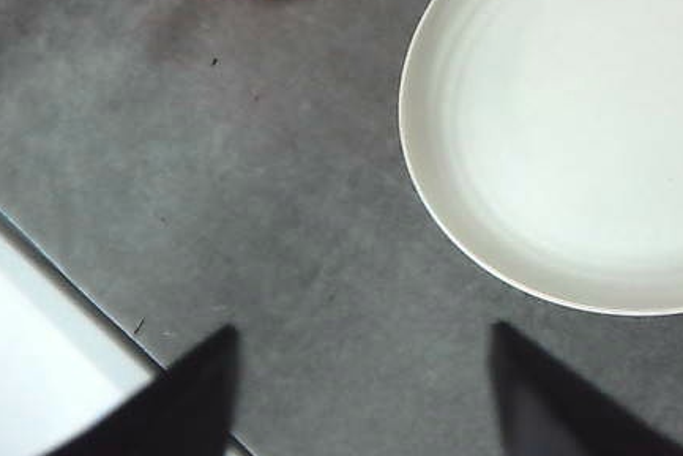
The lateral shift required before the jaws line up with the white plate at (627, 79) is 12.0 cm right.
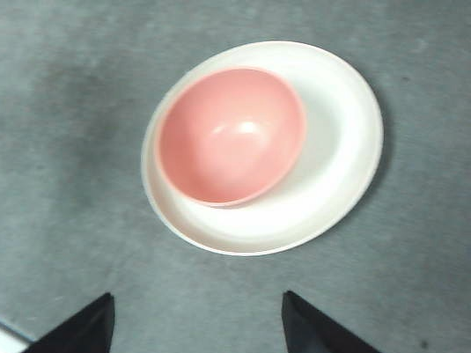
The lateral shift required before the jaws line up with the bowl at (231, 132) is 3.3 cm right.
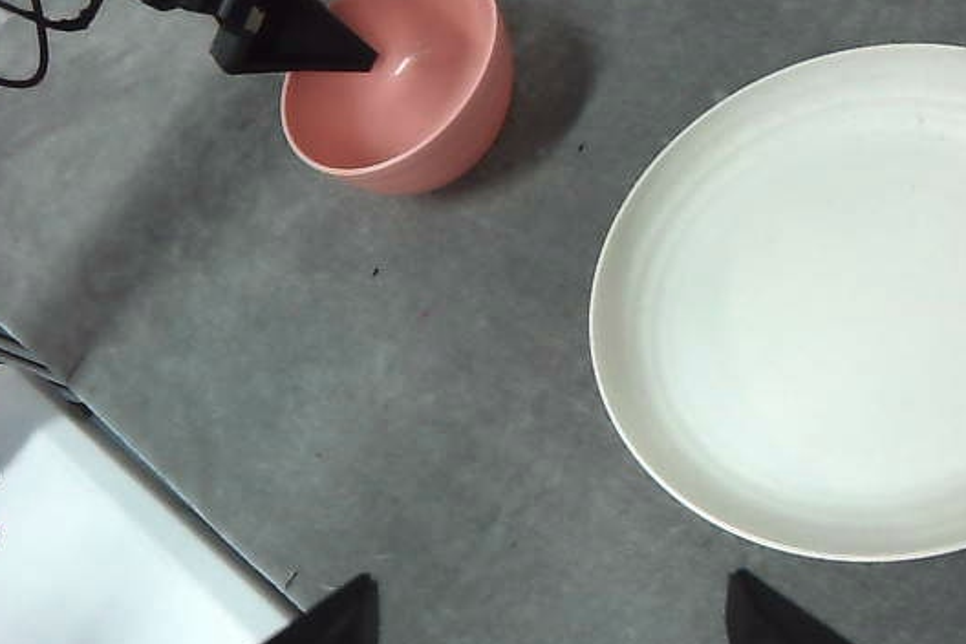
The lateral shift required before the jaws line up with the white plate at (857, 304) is 11.9 cm right.
